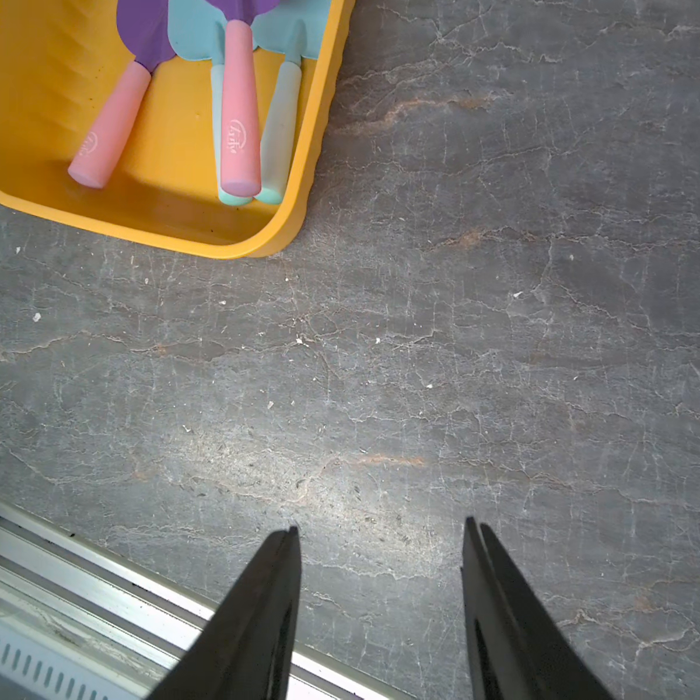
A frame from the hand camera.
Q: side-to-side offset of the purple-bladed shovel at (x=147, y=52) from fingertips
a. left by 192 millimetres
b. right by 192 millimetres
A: a
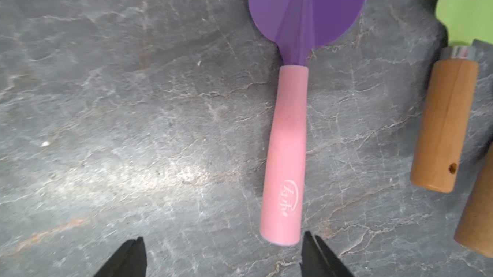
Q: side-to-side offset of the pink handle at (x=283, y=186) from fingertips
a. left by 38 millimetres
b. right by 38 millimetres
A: b
